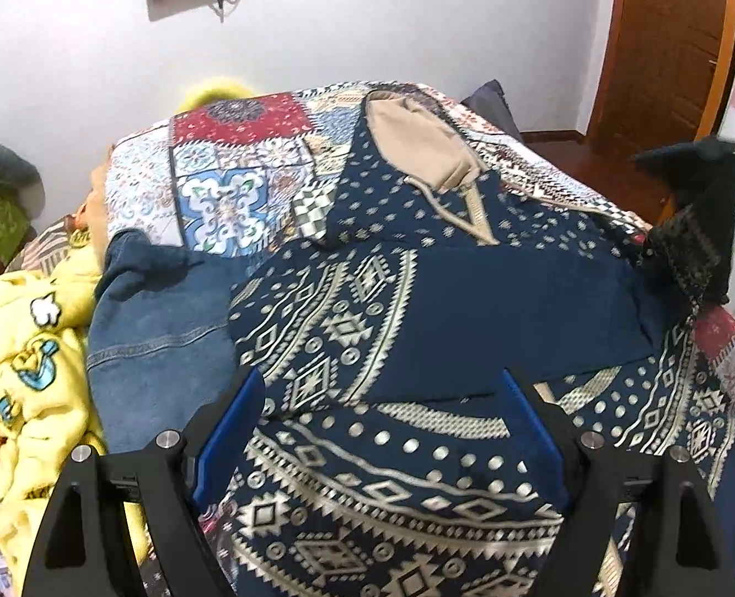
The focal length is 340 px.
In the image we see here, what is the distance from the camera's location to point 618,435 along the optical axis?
174 millimetres

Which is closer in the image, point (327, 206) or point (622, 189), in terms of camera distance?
point (327, 206)

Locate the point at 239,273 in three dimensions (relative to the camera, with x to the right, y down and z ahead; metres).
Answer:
(-0.145, -0.027, 0.362)

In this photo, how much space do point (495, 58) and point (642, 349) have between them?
1.558 metres

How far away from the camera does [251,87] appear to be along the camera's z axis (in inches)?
39.29

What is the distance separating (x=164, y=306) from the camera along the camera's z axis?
0.311m

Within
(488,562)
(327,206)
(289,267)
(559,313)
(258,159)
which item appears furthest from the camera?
(258,159)

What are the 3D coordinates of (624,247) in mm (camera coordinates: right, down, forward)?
(294, -54, 301)

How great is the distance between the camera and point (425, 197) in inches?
13.20

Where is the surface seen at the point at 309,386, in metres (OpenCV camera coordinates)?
(-0.040, 0.060, 0.224)

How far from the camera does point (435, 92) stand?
0.646 m

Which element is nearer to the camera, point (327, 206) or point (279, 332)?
point (279, 332)

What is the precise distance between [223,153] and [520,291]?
411 millimetres

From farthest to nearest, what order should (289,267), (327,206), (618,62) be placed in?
1. (618,62)
2. (327,206)
3. (289,267)

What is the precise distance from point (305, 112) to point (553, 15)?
5.281 feet

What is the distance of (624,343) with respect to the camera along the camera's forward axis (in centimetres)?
23.5

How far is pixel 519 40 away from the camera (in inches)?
45.10

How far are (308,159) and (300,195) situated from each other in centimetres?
10.1

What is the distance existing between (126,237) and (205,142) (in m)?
0.196

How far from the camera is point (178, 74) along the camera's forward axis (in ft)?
2.756

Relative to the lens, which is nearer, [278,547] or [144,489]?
[144,489]

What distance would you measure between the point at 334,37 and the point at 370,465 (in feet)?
4.282

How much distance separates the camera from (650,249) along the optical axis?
26.7 cm
